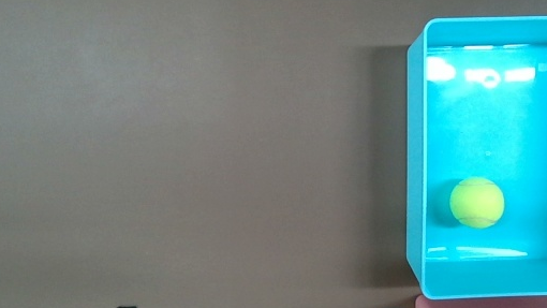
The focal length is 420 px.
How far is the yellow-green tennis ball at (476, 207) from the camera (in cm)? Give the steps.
Actual span ≈ 6.4 cm
Edge pixels: (476, 177), (476, 228)
Span in the image = 228 - 177 = 51 px
Depth = focal length × actual span / span in the image = 420 × 6.4 / 51 = 52.7 cm
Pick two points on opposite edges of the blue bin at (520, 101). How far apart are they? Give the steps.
Actual span ≈ 31.5 cm
Edge pixels: (519, 17), (519, 295)
Span in the image = 295 - 17 = 278 px
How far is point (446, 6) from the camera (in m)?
0.54
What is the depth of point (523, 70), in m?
0.55
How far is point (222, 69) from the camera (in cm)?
55.1
